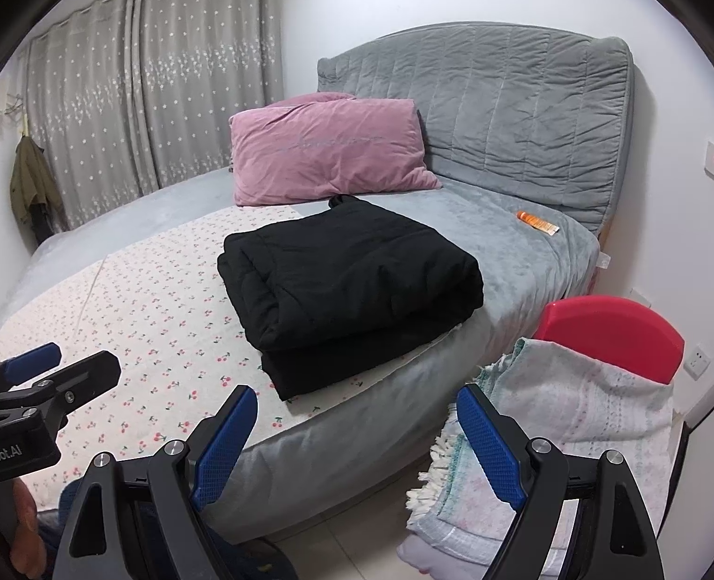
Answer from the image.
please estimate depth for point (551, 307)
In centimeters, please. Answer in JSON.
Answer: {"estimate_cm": 31.5}
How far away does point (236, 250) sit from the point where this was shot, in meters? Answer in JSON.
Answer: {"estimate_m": 0.420}
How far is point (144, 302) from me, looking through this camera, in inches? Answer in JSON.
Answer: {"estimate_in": 16.4}
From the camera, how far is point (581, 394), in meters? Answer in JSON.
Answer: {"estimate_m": 0.272}
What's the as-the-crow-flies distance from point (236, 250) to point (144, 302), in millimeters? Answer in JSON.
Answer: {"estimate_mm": 209}
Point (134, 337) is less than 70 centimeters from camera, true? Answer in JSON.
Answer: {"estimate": true}
